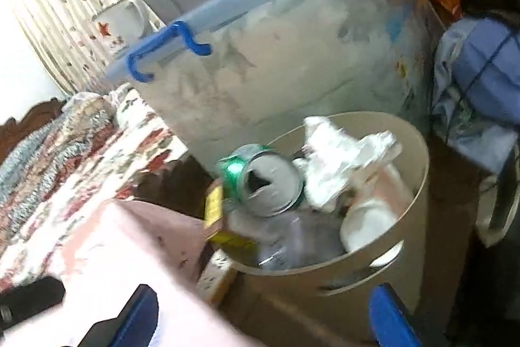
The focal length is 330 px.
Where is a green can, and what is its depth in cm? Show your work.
Pixel: (264, 181)
Endpoints: (228, 156), (296, 206)
Apparent size = √((296 - 228)² + (206 - 156)²) = 84 px
Real size ≈ 7.4 cm
Depth = focal length × real size / apparent size = 330 × 7.4 / 84 = 29.1 cm
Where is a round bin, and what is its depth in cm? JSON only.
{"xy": [306, 288], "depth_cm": 24.9}
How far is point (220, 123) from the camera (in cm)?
48.4
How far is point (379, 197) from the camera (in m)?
0.253
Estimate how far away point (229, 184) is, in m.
0.291
